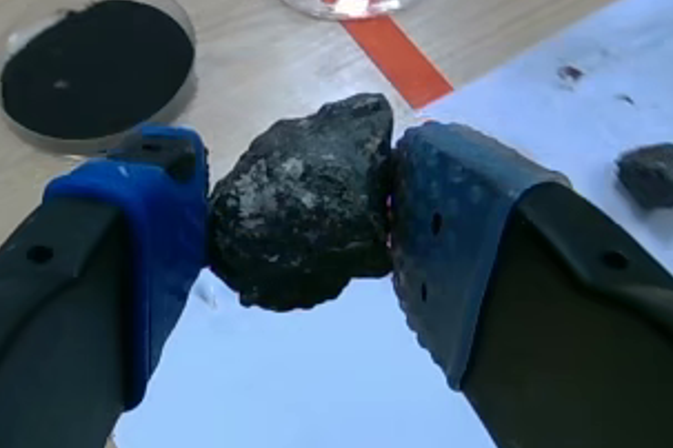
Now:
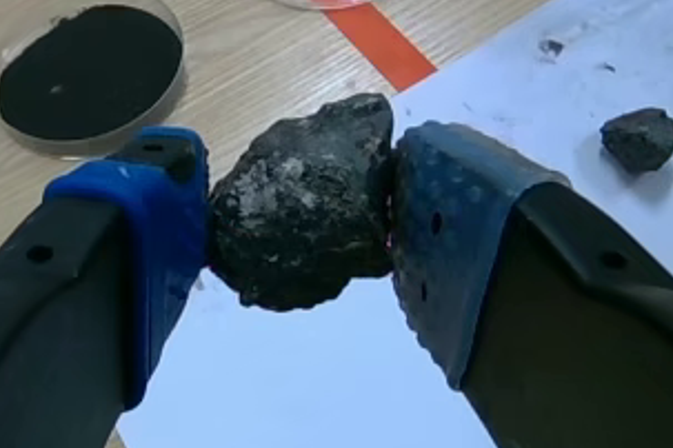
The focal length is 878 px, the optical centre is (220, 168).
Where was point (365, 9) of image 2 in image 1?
[382, 22]
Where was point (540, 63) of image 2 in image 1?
[558, 89]
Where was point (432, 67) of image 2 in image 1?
[448, 86]
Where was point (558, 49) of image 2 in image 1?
[577, 77]
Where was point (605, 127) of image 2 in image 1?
[621, 159]
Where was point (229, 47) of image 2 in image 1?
[242, 52]
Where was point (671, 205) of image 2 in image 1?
out of view
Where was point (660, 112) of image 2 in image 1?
out of view
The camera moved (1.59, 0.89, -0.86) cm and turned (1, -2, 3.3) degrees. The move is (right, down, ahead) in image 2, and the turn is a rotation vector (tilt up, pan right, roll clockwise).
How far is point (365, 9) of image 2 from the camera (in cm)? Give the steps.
Same point in image 1: (382, 22)
Lens distortion: small
Corrected for the turn = (382, 22) rotated by (-1, 2, -3.3) degrees = (405, 27)
Disparity in x = 405 - 365 = 40 px
Pixels from centre = 405 - 220 = 185 px
Depth = (focal length * move right - pixels from centre * move ahead) / disparity = (878 * 1.59 - 185 * (-0.86)) / 40 = (1396.02 - (-159.1)) / 40 = 1555.12 / 40 = 38.9 cm
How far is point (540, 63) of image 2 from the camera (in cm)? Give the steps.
Same point in image 1: (558, 89)
Lens distortion: small
Corrected for the turn = (558, 89) rotated by (-1, 2, -3.3) degrees = (588, 83)
Disparity in x = 588 - 540 = 48 px
Pixels from centre = 588 - 220 = 368 px
Depth = (focal length * move right - pixels from centre * move ahead) / disparity = (878 * 1.59 - 368 * (-0.86)) / 48 = (1396.02 - (-316.48)) / 48 = 1712.5 / 48 = 35.7 cm
